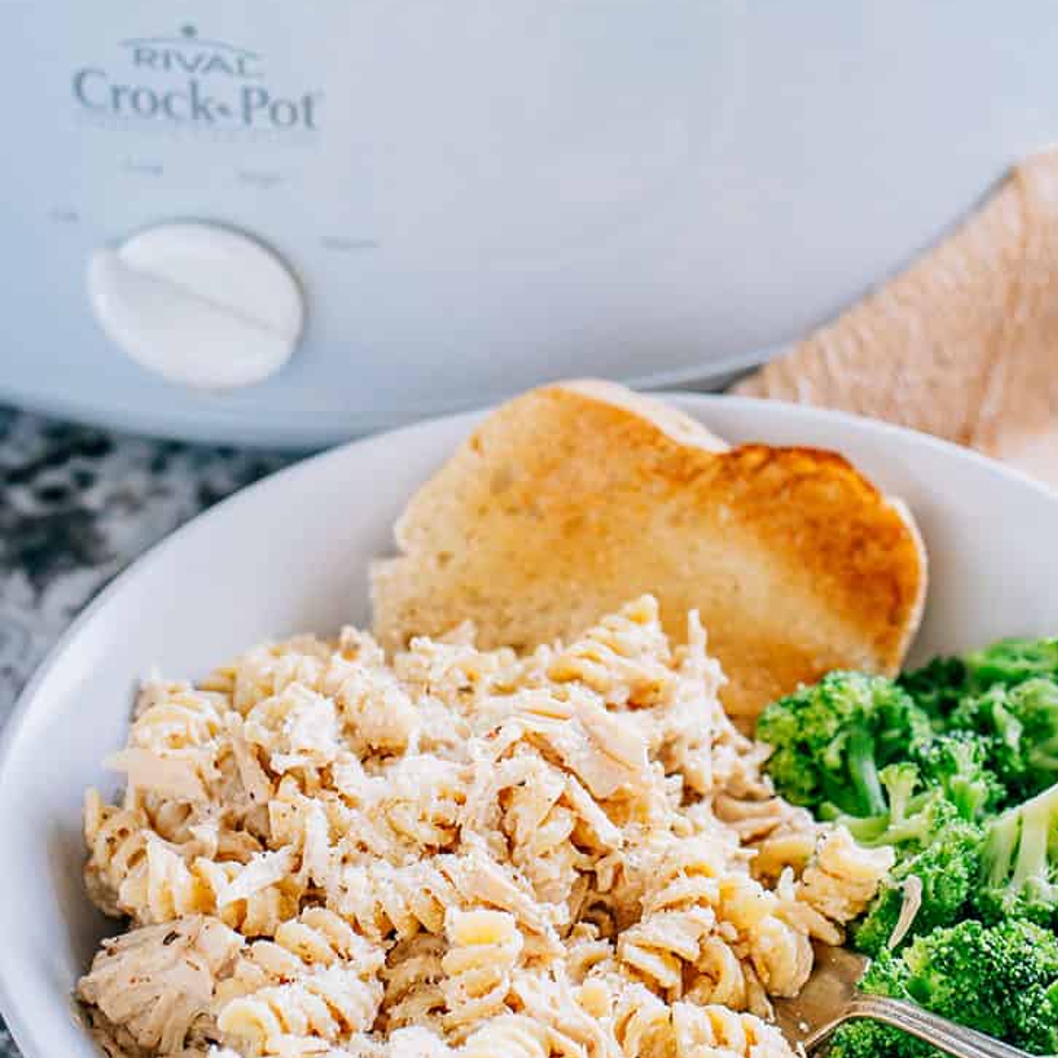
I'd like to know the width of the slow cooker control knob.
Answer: 4.4 cm
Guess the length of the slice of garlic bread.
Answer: 10.5 cm
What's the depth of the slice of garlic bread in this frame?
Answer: 66.6 cm
